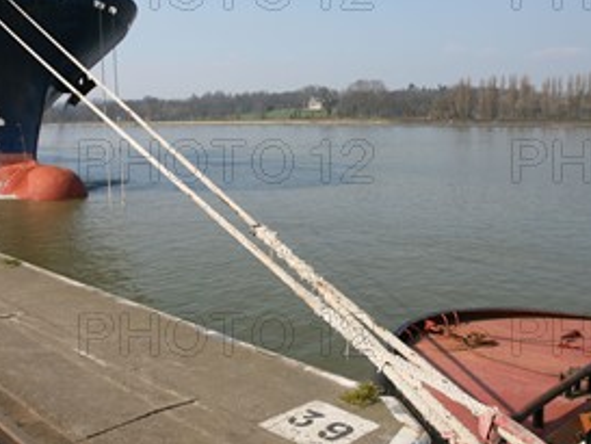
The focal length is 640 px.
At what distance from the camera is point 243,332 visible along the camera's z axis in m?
9.55

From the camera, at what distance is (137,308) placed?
22.2 feet

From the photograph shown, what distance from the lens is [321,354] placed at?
28.2 feet

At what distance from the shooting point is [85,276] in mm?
12749

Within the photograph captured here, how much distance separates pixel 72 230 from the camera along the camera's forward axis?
17.4 metres

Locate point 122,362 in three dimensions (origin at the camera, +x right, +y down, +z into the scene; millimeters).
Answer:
(-1439, 1170, 5292)

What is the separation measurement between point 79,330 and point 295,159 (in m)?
40.9

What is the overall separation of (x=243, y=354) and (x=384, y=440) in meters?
1.85

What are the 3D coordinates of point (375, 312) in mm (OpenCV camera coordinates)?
(1351, 1539, 10806)

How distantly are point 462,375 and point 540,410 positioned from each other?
60.0 inches

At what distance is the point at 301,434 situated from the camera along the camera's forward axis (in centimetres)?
404

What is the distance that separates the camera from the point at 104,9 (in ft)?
67.5

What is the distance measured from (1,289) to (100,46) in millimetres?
17252

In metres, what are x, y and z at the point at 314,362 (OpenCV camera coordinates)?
(0.25, 1.83, 8.28)

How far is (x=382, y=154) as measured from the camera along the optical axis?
168 ft

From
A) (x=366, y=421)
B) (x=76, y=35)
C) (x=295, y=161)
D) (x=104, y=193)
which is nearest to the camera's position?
(x=366, y=421)

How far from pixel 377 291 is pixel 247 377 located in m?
7.35

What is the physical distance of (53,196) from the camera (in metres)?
22.1

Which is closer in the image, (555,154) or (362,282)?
(362,282)

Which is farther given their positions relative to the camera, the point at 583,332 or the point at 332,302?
the point at 583,332

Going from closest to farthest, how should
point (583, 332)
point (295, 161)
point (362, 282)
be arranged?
point (583, 332) < point (362, 282) < point (295, 161)

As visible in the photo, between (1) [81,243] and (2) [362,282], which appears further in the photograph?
(1) [81,243]

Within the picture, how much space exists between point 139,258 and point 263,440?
1087 centimetres
